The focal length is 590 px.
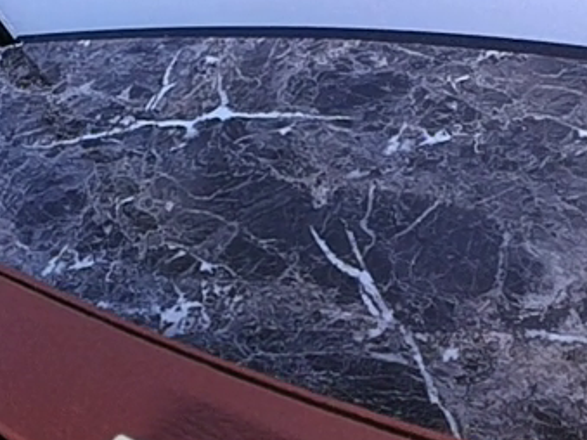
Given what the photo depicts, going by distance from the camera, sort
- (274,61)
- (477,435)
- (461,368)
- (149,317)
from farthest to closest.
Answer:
1. (274,61)
2. (149,317)
3. (461,368)
4. (477,435)

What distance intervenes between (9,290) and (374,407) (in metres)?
0.217

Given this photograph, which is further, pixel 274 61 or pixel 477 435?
pixel 274 61

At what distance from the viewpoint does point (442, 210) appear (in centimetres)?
33.8

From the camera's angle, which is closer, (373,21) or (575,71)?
(575,71)

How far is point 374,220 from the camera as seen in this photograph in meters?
0.347

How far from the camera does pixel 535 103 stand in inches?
14.27

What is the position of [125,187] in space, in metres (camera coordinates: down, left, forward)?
(-0.023, 0.122, 0.420)

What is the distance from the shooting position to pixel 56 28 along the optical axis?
61.4 centimetres

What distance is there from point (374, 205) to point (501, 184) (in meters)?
0.077

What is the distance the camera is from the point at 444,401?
278 mm

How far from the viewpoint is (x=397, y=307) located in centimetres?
31.3

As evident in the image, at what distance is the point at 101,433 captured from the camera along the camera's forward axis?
0.082 m

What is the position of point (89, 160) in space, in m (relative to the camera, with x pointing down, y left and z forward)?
(-0.047, 0.161, 0.449)

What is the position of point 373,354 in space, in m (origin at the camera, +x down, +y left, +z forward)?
(0.069, -0.042, 0.303)

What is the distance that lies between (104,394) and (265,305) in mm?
248

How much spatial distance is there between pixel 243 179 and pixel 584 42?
273 millimetres

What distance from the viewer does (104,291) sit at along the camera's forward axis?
1.220 feet

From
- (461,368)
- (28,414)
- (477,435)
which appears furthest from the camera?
(461,368)

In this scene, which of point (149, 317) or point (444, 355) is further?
point (149, 317)

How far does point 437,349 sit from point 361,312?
1.85 inches

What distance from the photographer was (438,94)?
388 mm

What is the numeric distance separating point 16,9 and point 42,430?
65.7 centimetres
